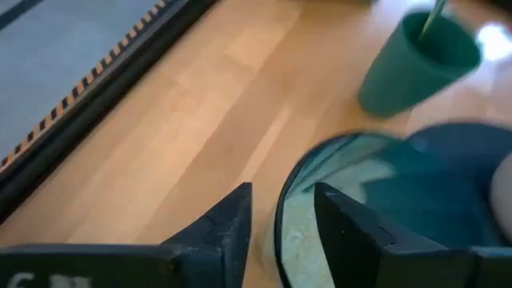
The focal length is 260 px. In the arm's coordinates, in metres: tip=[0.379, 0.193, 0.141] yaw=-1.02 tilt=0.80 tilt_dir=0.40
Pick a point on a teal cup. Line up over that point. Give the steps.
Teal cup: pixel (418, 65)
Going straight down, the gripper lands at: (247, 233)
Gap right in the image ≈ 0.135 m
Gap up in the image ≈ 0.127 m
Image right, in the arm's axes = (cos(yaw), sin(yaw)) = (cos(-1.02), sin(-1.02)) = (0.523, -0.852)
Image up, in the arm's axes = (-sin(yaw), cos(yaw)) = (0.852, 0.523)
Move = gap right × image right + gap up × image up = 0.135 × (0.523, -0.852) + 0.127 × (0.852, 0.523) = (0.179, -0.049) m
New position = tip + move = (0.379, 0.193) + (0.179, -0.049) = (0.558, 0.144) m
Length of the move = √(0.179² + (-0.049)²) = 0.186 m
Lined up before the move (within 0.02 m)? 0.186 ≥ 0.02, so no
